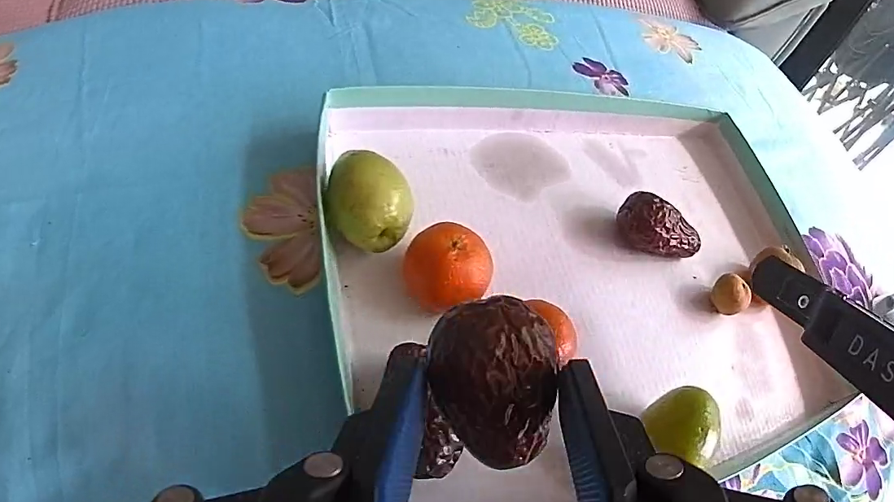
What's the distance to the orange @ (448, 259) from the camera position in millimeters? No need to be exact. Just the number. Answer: 206
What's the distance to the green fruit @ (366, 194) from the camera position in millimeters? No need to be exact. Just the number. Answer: 208
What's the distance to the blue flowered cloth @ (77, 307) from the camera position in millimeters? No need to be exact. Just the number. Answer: 172
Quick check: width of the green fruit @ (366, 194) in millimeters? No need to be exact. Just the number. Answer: 41
